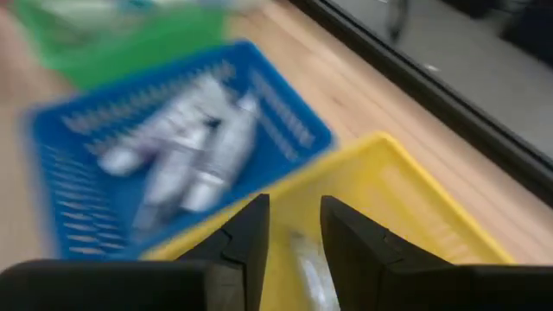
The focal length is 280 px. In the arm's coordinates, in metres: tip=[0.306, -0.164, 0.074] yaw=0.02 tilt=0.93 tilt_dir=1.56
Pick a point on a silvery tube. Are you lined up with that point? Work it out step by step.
Silvery tube: pixel (312, 264)
Where the gripper would land if it went straight down: (284, 256)
Error right in the image ≈ 0.016 m
Error up in the image ≈ -0.007 m
Image right, in the arm's axes = (cos(yaw), sin(yaw)) = (cos(0.02), sin(0.02)) = (1.000, 0.020)
Image up, in the arm's axes = (-sin(yaw), cos(yaw)) = (-0.020, 1.000)
Move = error right × image right + error up × image up = 0.016 × (1.000, 0.020) + (-0.007) × (-0.020, 1.000) = (0.016, -0.007) m
Goal = tip + move = (0.306, -0.164) + (0.016, -0.007) = (0.322, -0.171) m
Length of the move = √(0.016² + (-0.007)²) = 0.017 m
Lined up (within 0.02 m)? 0.017 < 0.02, so yes
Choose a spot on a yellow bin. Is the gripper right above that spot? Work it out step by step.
Yellow bin: pixel (415, 199)
Where the gripper would land if it went straight down: (284, 256)
Error right in the image ≈ 0.075 m
Error up in the image ≈ 0.025 m
Image right, in the arm's axes = (cos(yaw), sin(yaw)) = (cos(0.02), sin(0.02)) = (1.000, 0.020)
Image up, in the arm's axes = (-sin(yaw), cos(yaw)) = (-0.020, 1.000)
Move = error right × image right + error up × image up = 0.075 × (1.000, 0.020) + 0.025 × (-0.020, 1.000) = (0.074, 0.027) m
Goal = tip + move = (0.306, -0.164) + (0.074, 0.027) = (0.380, -0.137) m
Length of the move = √(0.074² + 0.027²) = 0.079 m
Lined up (within 0.02 m)? 0.079 ≥ 0.02, so no
